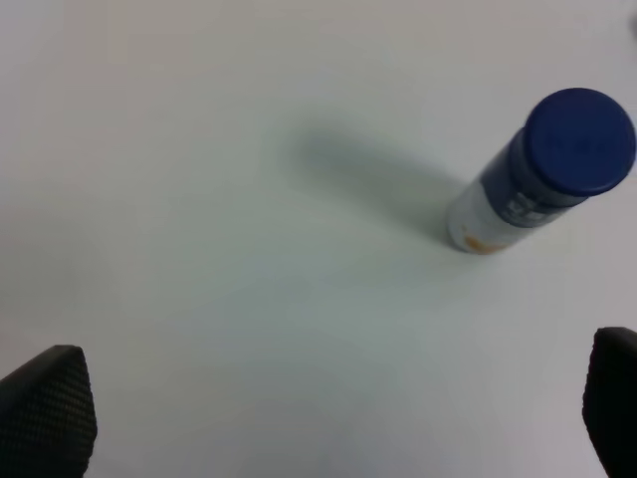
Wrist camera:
Can you tell me how I should move the hand, sideways, vertically and forward or back, to get to the bottle (cm)? 10.6 centimetres to the right / 0.2 centimetres up / 15.6 centimetres forward
